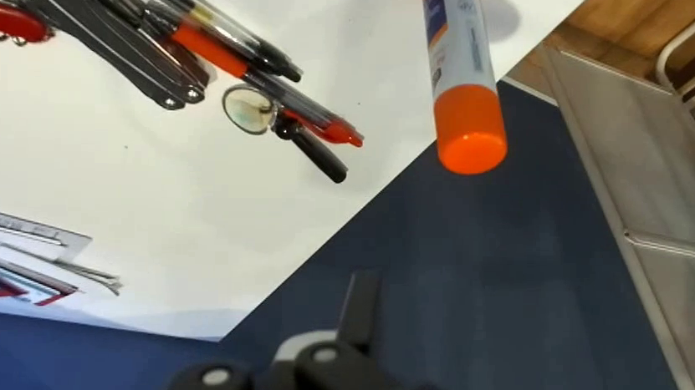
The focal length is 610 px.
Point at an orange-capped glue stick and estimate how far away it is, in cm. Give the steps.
Position in the image: (472, 137)
Edge pixels: (431, 70), (490, 61)
Apparent span = sqrt((490 - 431)^2 + (70 - 61)^2) = 60 px
Physical span ≈ 2.4 cm
Distance = focal length * physical span / apparent span = 610 * 2.4 / 60 = 24.4 cm
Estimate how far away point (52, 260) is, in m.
0.47
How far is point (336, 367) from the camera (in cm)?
11.1
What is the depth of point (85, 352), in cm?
58.3
